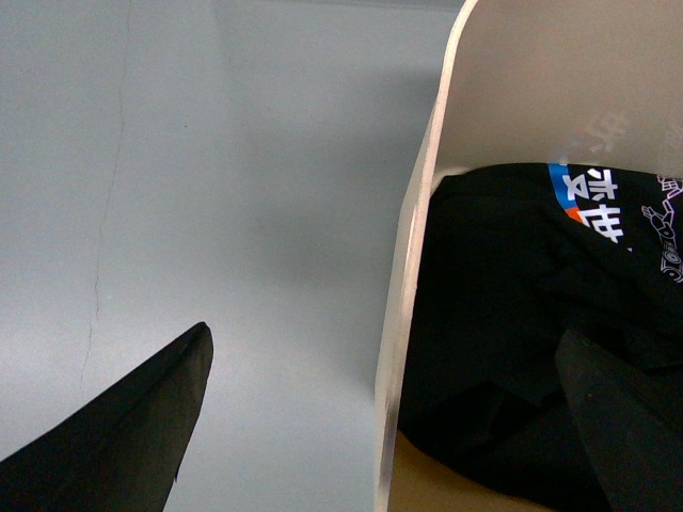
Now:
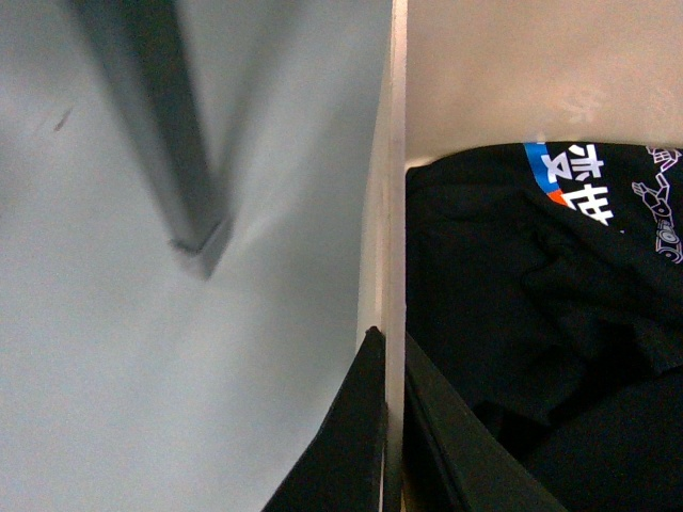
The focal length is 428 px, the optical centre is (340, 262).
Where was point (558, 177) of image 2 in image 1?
[576, 196]
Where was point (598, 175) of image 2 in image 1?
[612, 197]
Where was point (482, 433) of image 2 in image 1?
on the gripper
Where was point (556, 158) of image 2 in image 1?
[575, 179]
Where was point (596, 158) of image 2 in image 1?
[611, 182]
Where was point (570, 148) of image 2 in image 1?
[588, 171]
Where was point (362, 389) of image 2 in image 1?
on the gripper
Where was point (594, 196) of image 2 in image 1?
[608, 215]
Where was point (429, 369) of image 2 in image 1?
on the gripper
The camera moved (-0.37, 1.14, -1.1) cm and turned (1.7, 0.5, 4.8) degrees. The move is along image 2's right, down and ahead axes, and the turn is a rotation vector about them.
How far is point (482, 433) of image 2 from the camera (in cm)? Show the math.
Match in image 1: it moves with the camera, so can't triangulate
Estimated depth ~ 6.7 cm
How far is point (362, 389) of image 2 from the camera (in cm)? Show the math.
Match in image 1: it moves with the camera, so can't triangulate
Estimated depth ~ 7.4 cm
